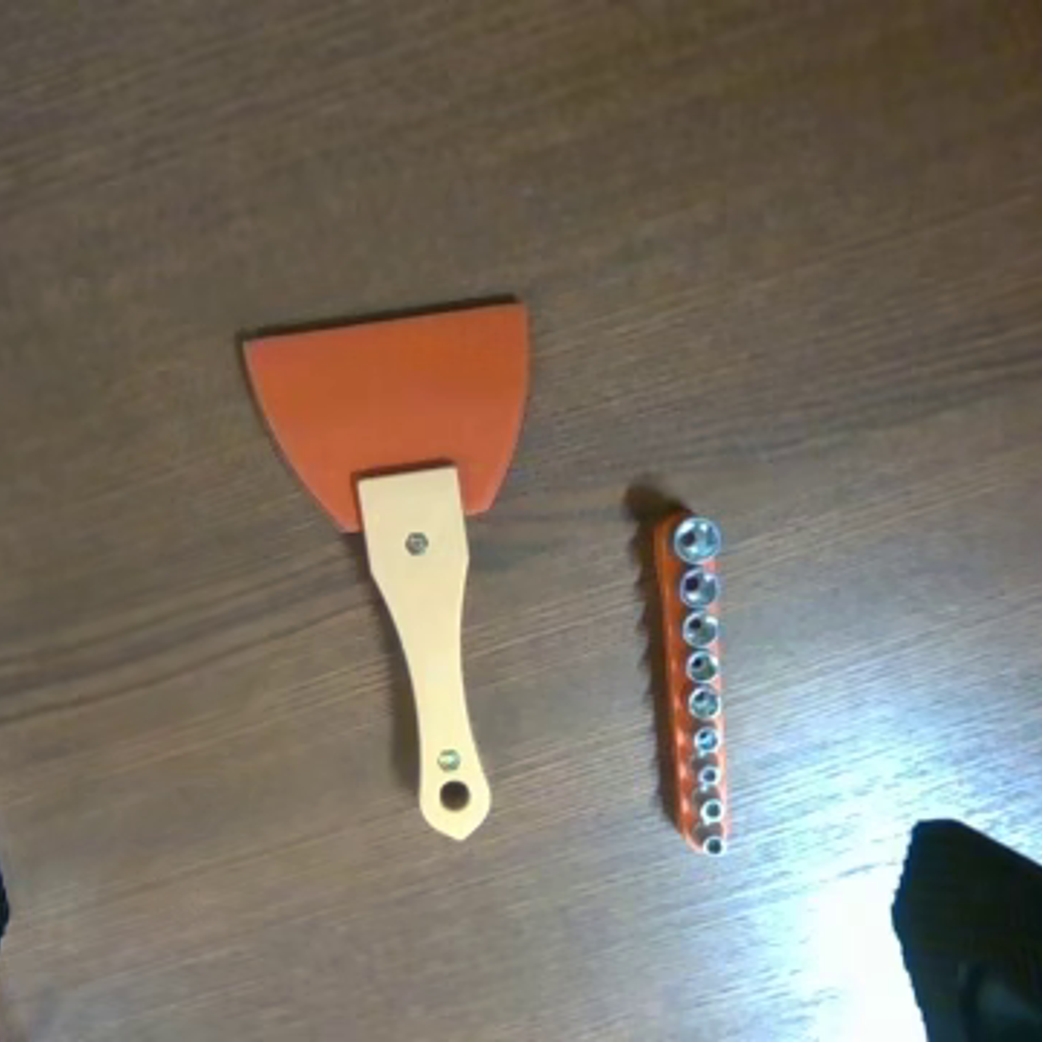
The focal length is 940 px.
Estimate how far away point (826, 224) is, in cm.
33.3
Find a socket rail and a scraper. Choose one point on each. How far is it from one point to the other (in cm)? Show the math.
Socket rail: pixel (696, 681), depth ≈ 32.3 cm
Scraper: pixel (406, 493), depth ≈ 31.8 cm
Difference across the image ≈ 11.9 cm
Depth difference = 32.3 − 31.8 = 0.5 cm
Total distance = √(difference across the image² + depth difference²) = √(11.9² + 0.5²) = 11.9 cm
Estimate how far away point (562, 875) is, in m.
0.345
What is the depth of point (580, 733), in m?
0.342
